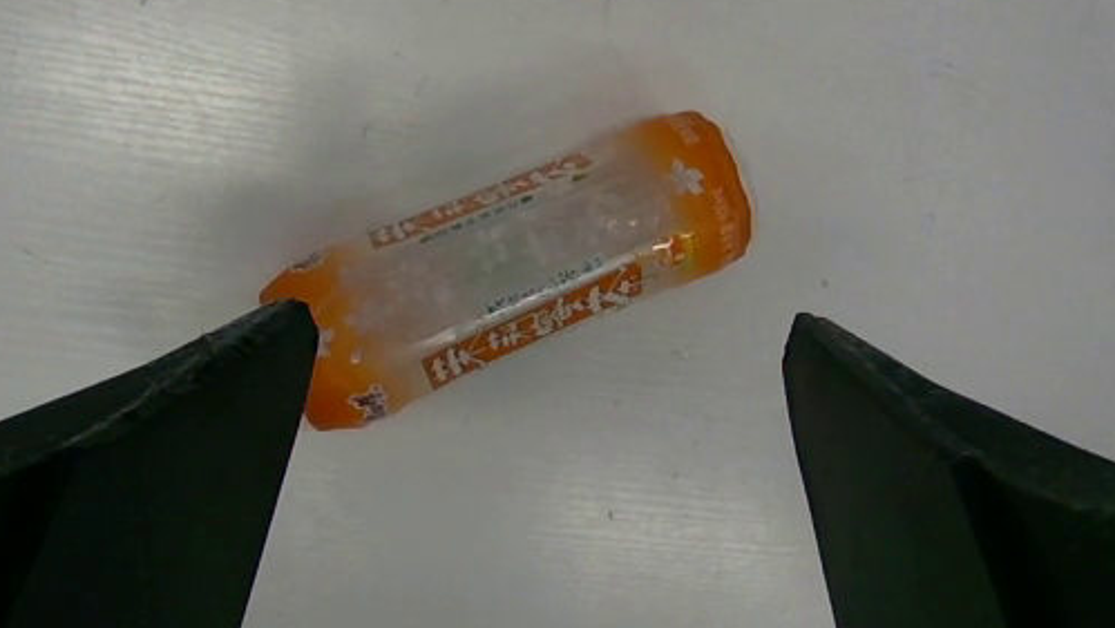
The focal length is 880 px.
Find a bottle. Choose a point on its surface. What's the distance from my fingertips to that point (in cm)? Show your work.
Where the fingertips would meet: at (545, 323), depth ≈ 14.9 cm
Bottle: at (637, 215), depth ≈ 30.5 cm
Ahead = object depth - fingertip depth = 30.5 - 14.9 = 15.6 cm
Right of the fingertips ≈ 2.6 cm
Down from the fingertips ≈ -2.0 cm
Straight-line distance = √(ahead² + right² + down²) = √(15.6² + 2.6² + (-2.0)²) = 15.9 cm
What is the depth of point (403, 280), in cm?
29.1
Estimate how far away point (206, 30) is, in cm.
31.4
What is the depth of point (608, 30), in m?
0.36
